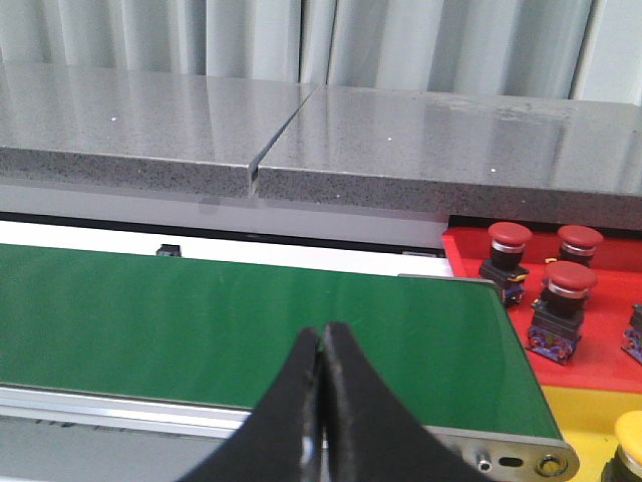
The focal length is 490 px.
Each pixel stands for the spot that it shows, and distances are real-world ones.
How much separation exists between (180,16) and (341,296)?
90.6 cm

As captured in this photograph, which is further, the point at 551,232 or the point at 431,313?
the point at 551,232

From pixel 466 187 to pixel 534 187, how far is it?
68mm

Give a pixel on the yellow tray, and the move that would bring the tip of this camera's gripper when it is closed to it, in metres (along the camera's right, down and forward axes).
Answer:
[592,442], offset (0.182, 0.111, 0.218)

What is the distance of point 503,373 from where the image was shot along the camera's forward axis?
29.3 centimetres

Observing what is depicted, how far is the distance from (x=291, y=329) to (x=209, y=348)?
2.09 inches

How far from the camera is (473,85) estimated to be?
1096 mm

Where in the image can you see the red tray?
[602, 356]

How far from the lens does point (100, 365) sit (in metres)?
0.281

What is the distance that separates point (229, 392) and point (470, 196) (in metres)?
0.354

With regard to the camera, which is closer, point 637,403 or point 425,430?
point 425,430

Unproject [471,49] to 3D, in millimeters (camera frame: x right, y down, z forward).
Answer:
(332, -387, 1071)

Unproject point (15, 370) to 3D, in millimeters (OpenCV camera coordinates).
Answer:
(-167, 78, 275)

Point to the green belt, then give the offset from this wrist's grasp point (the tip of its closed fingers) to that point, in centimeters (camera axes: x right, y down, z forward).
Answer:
(251, 322), offset (-4.7, 2.9, 20.6)

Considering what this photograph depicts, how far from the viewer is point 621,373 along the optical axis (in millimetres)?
397

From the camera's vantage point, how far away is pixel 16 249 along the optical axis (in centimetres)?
39.6

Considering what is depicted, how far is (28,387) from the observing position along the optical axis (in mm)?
265

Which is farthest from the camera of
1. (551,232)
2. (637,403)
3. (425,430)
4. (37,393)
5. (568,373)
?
(551,232)

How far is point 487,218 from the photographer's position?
541mm

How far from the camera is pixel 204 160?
1.782 ft
